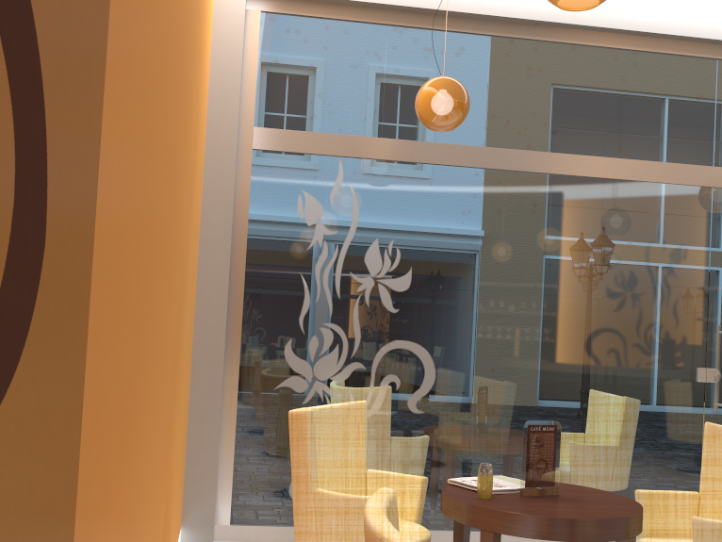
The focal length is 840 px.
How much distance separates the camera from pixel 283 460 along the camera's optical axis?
17.4 ft

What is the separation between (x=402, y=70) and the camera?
558 centimetres

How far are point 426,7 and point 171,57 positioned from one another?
3.49m

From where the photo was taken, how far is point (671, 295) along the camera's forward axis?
578 cm

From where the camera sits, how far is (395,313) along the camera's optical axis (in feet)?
17.9

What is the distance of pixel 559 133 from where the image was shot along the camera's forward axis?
573 cm

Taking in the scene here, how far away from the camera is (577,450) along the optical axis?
5607 mm

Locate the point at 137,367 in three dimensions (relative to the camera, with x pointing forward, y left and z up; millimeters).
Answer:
(1938, 524, -225)

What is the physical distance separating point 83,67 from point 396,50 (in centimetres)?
471

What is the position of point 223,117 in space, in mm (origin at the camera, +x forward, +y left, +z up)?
(5284, 866, 968)

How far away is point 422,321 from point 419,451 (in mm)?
849

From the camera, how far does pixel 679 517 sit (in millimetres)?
4063

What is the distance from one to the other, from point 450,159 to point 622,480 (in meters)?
2.45

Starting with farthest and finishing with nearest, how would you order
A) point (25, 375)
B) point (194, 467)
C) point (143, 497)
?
point (194, 467), point (143, 497), point (25, 375)

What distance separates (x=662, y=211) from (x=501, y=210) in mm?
1139

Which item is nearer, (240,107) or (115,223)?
(115,223)

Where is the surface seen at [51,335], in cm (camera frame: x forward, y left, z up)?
(96, 36, -7)

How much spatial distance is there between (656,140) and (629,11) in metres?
0.89

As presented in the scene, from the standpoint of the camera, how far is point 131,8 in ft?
4.89

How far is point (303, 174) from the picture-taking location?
17.8 ft

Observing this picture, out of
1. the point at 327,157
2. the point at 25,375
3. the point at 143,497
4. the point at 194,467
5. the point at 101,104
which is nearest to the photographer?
the point at 25,375

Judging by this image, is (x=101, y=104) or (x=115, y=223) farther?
(x=115, y=223)

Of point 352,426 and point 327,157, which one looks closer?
point 352,426
